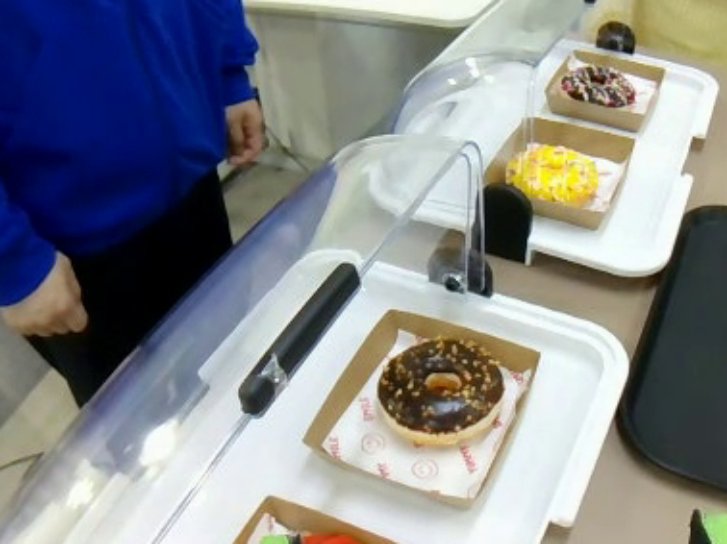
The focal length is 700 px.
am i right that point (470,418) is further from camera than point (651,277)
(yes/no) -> No
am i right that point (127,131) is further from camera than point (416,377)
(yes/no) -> Yes
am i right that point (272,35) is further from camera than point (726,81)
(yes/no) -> Yes
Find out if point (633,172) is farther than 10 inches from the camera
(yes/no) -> Yes
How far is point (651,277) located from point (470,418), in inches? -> About 9.9 inches
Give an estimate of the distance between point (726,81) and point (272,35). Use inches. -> About 36.3 inches
